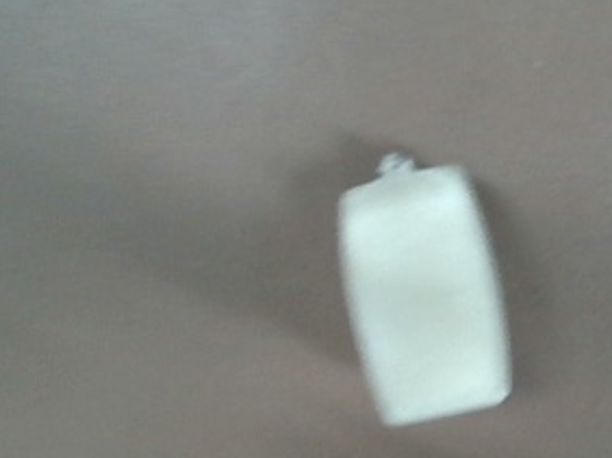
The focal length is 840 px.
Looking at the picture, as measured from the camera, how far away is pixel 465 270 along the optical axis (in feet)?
0.699

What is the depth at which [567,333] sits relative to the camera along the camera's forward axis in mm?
245

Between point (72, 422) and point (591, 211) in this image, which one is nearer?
point (591, 211)

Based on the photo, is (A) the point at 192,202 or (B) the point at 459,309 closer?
(B) the point at 459,309

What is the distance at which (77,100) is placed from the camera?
252mm

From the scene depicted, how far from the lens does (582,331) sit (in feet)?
0.802

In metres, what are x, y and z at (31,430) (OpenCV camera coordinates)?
(-0.081, 0.061, 0.269)

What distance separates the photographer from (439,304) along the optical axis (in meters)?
0.214

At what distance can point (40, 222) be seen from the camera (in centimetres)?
25.9

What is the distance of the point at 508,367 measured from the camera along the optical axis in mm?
249

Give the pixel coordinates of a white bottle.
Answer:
(426, 294)

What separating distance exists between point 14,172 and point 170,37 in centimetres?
6.0

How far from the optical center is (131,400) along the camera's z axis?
26.4cm

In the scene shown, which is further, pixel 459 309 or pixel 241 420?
pixel 241 420

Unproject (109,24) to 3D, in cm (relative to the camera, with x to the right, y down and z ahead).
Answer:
(-5.4, -5.7, 24.8)

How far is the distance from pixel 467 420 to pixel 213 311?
83 millimetres

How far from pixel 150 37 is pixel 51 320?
8.8cm

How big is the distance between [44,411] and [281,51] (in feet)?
0.423
